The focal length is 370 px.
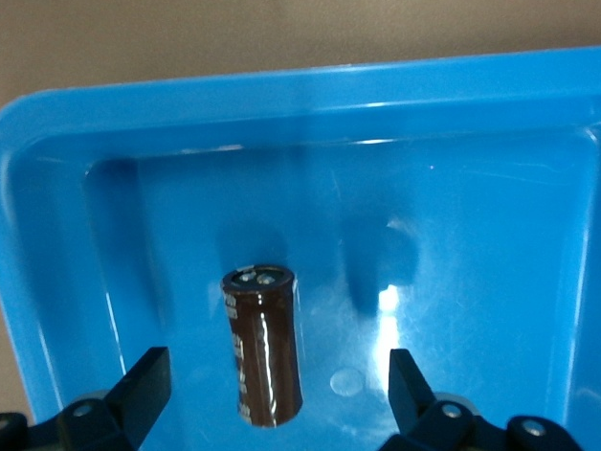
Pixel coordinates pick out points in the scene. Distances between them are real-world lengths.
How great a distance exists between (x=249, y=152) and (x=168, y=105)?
3.9 cm

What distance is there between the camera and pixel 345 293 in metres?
0.167

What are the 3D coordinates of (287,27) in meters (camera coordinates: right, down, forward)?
(-0.005, -0.077, 0.145)

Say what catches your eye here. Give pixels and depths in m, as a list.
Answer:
- brown capacitor [263,345]: 0.143 m

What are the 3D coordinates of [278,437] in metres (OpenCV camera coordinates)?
(-0.011, 0.107, 0.186)

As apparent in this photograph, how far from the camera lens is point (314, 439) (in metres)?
0.186

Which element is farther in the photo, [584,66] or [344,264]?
[344,264]

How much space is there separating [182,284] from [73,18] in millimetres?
116

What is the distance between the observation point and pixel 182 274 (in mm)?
166

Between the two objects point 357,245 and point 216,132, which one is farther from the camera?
point 357,245

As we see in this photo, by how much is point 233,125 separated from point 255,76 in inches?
0.72

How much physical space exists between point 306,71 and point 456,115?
55 millimetres

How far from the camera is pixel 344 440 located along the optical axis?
18.6cm

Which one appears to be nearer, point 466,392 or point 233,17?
point 233,17

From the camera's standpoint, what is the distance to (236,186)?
156 millimetres

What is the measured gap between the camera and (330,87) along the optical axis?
120mm

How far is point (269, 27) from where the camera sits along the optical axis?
0.145 metres

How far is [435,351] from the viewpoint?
173mm
